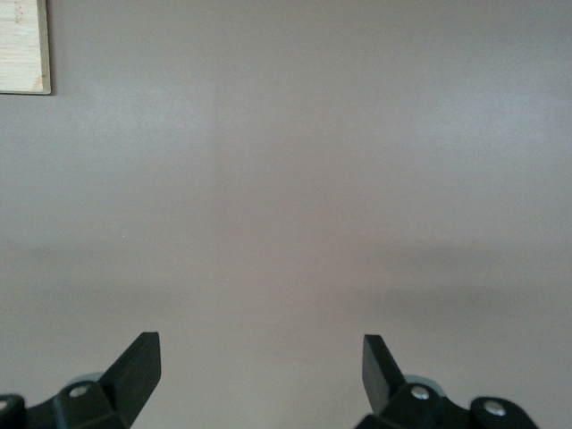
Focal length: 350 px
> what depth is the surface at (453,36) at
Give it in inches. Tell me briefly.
Depth: 18.5 inches.
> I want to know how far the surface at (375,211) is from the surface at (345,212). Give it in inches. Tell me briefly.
Straight line: 1.8 inches.
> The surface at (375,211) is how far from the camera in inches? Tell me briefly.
Estimated at 20.0 inches.
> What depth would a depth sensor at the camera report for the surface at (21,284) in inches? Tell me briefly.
It's about 21.0 inches away.
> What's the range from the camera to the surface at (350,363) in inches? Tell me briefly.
21.4 inches from the camera.
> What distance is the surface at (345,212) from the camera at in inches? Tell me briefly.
I'd estimate 20.0 inches.
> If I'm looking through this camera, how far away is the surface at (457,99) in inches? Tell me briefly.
It's 19.0 inches away.
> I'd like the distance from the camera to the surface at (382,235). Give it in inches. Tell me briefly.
About 20.2 inches.
